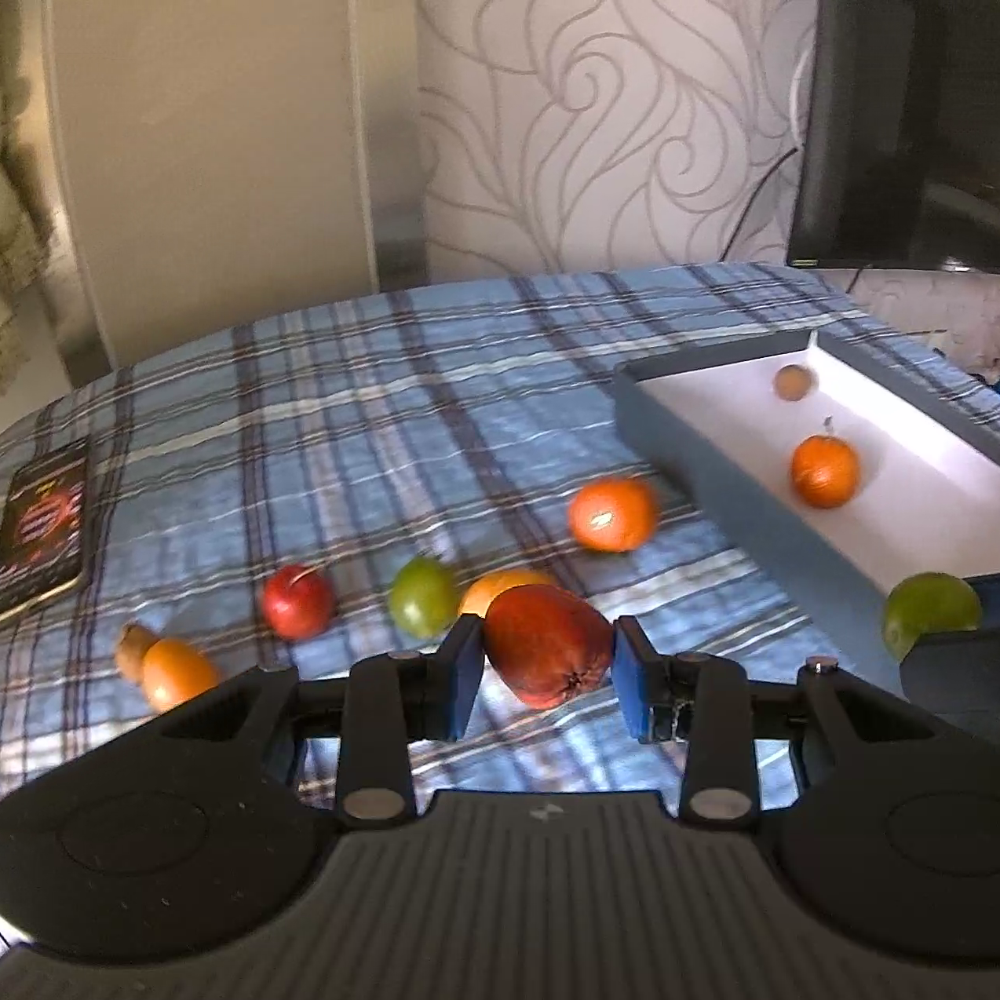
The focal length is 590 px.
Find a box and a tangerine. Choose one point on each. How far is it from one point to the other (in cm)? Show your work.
Box: at (738, 503), depth ≈ 25.3 cm
Tangerine: at (614, 514), depth ≈ 24.8 cm
Gap in the image plane ≈ 5.7 cm
Depth gap = 25.3 - 24.8 = 0.5 cm
Total distance = sqrt(gap in the image plane^2 + depth gap^2) = sqrt(5.7^2 + 0.5^2) = 5.7 cm
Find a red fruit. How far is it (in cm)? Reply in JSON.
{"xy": [545, 656], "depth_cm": 13.2}
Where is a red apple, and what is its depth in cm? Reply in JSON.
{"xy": [296, 600], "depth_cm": 21.4}
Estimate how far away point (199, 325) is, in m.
0.478
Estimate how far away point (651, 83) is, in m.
0.543
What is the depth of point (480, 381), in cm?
38.9
